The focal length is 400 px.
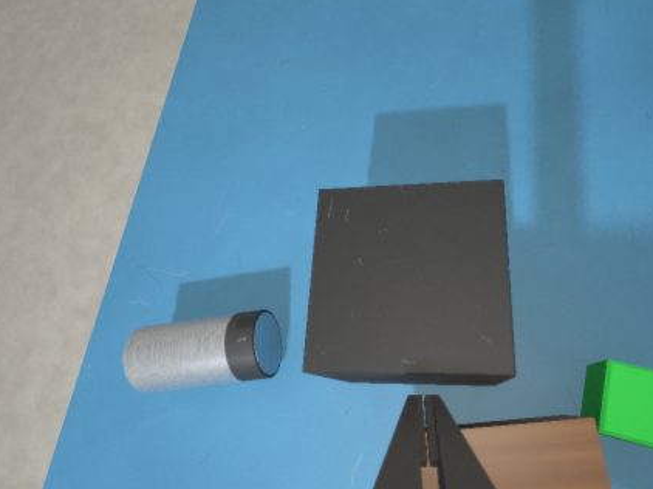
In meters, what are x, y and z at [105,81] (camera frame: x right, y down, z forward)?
(-0.720, -0.539, 1.537)

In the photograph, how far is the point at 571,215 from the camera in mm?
149

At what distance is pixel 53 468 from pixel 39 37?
78.28 inches

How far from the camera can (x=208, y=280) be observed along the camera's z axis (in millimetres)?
188

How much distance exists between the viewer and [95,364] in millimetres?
188

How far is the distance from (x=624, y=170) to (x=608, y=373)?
0.089 m

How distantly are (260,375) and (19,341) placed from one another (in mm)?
1363

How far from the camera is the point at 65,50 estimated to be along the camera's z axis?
1660 millimetres

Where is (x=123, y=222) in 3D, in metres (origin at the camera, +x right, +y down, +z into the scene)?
(-0.575, -0.057, 1.280)

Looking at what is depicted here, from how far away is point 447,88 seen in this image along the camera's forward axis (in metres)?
0.189

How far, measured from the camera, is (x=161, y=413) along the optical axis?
17.0cm

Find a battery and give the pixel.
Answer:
[203, 352]

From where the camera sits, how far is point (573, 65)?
0.572 feet

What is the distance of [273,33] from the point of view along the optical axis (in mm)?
236

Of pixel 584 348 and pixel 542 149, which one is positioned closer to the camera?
pixel 584 348

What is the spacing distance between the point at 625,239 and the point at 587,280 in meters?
0.023
